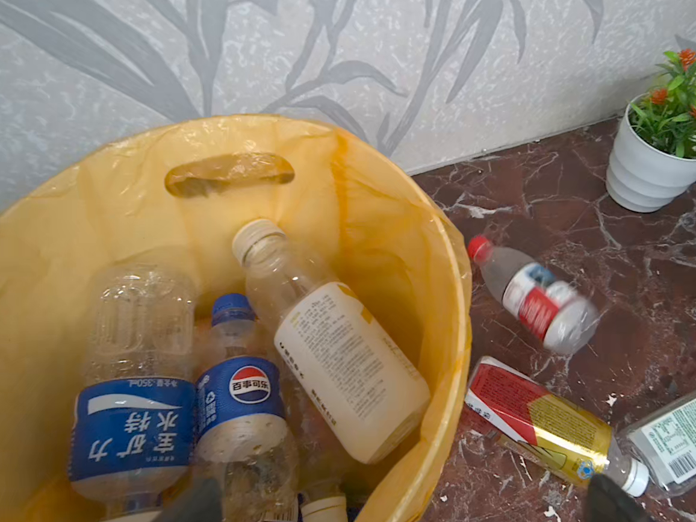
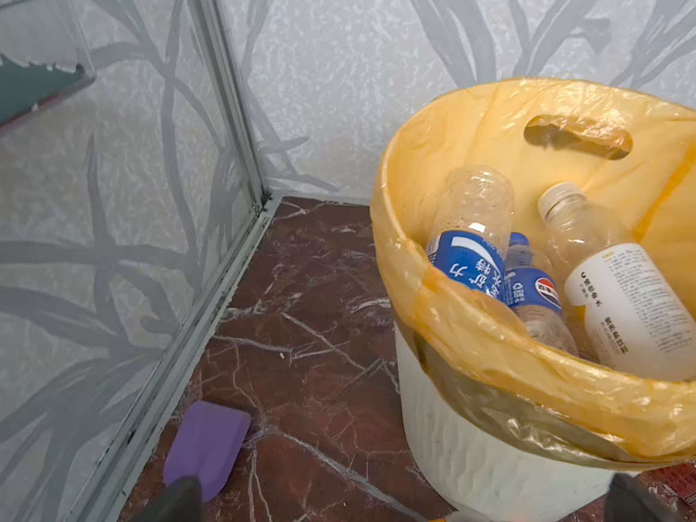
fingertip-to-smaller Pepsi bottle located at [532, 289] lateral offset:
right: 10.1 cm
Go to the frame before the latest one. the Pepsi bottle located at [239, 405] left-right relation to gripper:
left
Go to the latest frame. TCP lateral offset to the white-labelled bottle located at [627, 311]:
right: 15.9 cm
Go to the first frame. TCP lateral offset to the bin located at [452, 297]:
right: 2.7 cm
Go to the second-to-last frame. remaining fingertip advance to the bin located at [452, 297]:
11.3 cm
